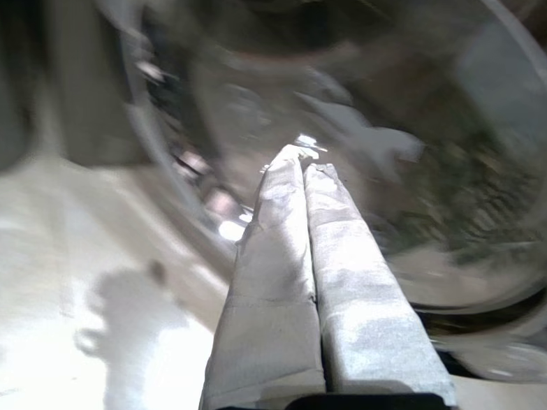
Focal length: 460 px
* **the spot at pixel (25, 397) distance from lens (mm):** 763
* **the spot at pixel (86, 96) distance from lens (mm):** 660
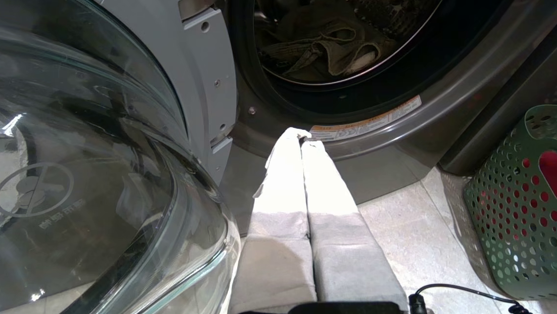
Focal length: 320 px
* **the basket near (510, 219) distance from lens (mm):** 717
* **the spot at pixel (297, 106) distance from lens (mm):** 529
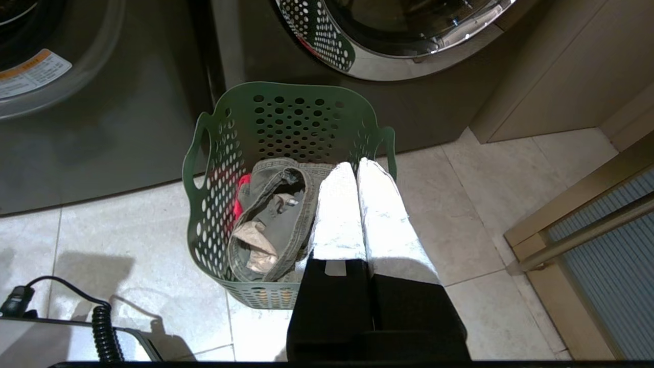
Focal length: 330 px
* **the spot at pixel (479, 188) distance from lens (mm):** 959
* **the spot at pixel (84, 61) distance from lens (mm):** 528
